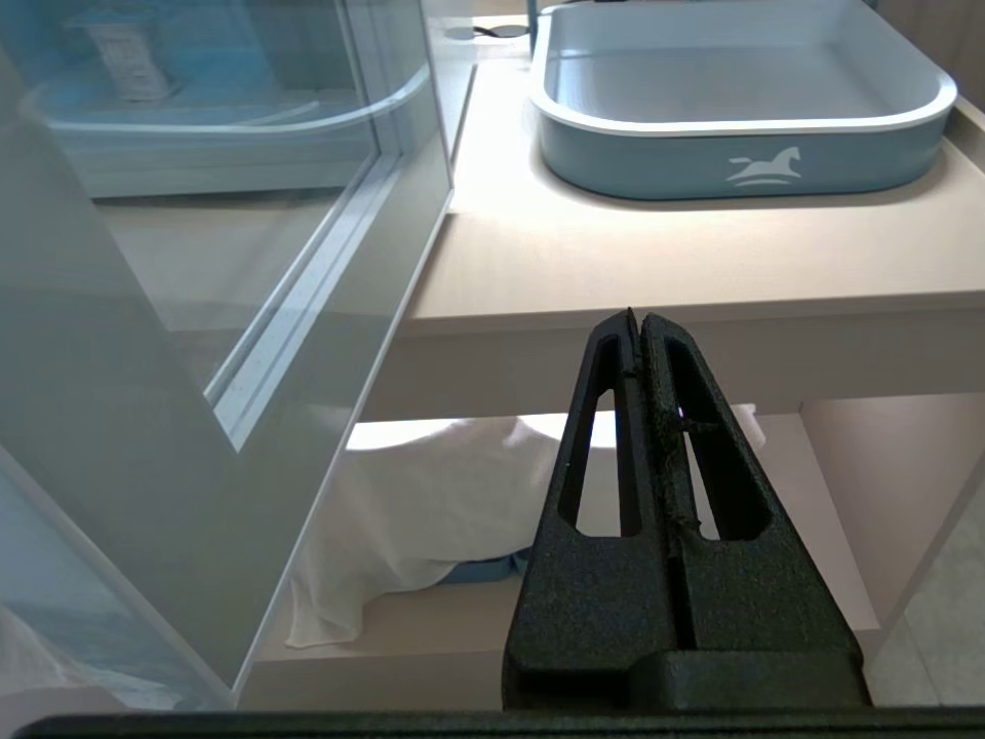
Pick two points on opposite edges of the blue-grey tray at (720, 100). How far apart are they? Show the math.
Real size ≈ 32.7 cm
Edges: (528, 100), (953, 100)
Apparent size = 953 - 528 = 425 px
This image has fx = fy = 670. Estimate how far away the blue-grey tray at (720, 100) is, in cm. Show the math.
Depth = focal length × real size / apparent size = 670 × 32.7 / 425 = 51.6 cm
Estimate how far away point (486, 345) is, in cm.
43.9
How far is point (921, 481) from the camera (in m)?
0.656
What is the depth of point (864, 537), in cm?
80.1
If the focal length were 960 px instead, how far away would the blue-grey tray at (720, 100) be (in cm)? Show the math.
Depth = focal length × real size / apparent size = 960 × 32.7 / 425 = 73.9 cm
